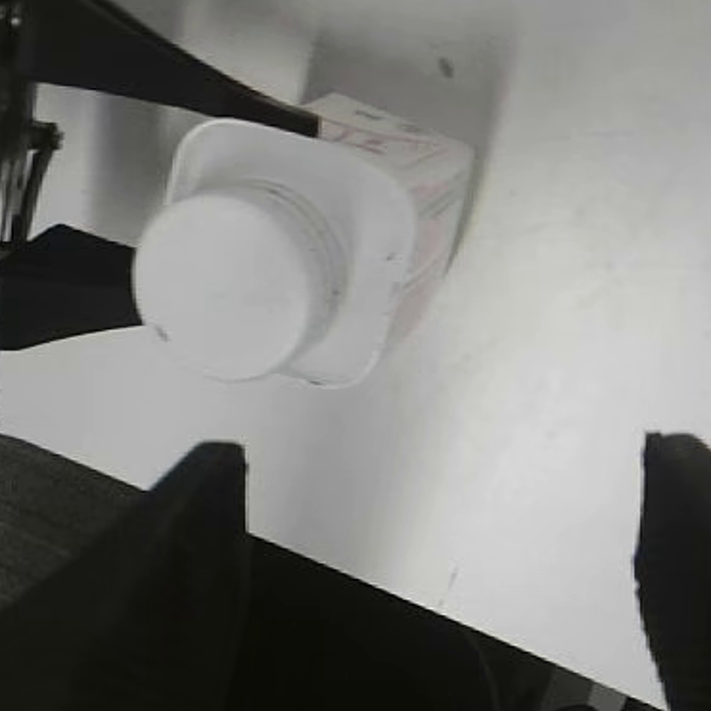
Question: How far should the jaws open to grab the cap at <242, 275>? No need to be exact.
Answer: Best guess: 39mm.

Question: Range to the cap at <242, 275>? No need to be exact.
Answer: Roughly 186mm.

